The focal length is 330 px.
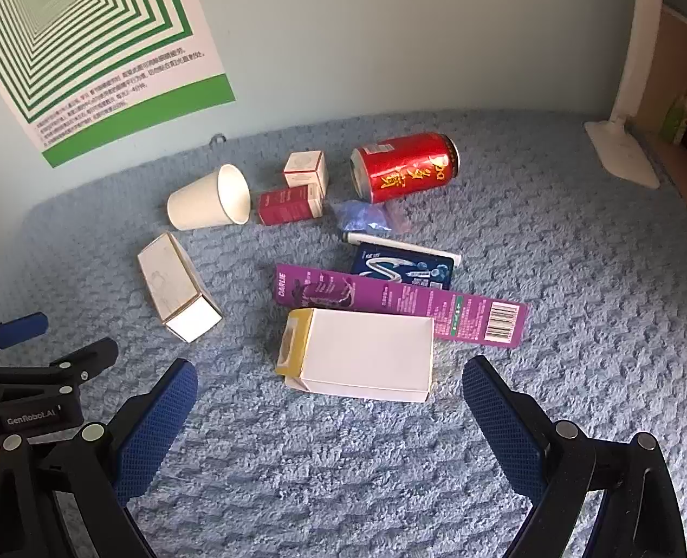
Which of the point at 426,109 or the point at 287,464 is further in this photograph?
the point at 426,109

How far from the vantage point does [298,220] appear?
1.222ft

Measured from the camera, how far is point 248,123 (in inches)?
19.07

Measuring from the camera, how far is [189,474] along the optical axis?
0.23 meters

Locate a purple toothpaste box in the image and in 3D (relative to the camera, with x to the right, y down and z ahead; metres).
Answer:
(398,303), at (0.047, 0.021, 0.281)

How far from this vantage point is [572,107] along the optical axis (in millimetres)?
420

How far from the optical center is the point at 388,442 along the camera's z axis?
0.767 ft

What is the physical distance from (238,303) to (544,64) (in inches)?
21.83

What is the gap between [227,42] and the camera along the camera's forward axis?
1.188 feet

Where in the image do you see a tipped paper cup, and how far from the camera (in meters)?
[209, 199], 0.337 meters

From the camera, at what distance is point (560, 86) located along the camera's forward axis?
0.39 m

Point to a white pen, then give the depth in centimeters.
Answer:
(401,243), 32.1 centimeters

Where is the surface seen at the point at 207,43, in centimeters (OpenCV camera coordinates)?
(-19.1, -33.8, 35.8)

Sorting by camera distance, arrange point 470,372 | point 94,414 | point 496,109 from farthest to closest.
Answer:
1. point 496,109
2. point 94,414
3. point 470,372

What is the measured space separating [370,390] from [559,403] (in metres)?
0.17

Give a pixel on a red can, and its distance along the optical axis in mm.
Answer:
[404,167], 320 mm

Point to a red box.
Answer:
[290,205]

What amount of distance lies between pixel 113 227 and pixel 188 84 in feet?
0.84

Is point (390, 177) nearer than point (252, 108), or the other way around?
point (390, 177)

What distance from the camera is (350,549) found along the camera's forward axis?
190 mm

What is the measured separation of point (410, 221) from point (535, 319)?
164 mm

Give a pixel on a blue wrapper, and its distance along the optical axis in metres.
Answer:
(363,216), 0.328 metres

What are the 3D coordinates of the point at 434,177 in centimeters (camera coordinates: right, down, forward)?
(9.8, -10.7, 33.3)
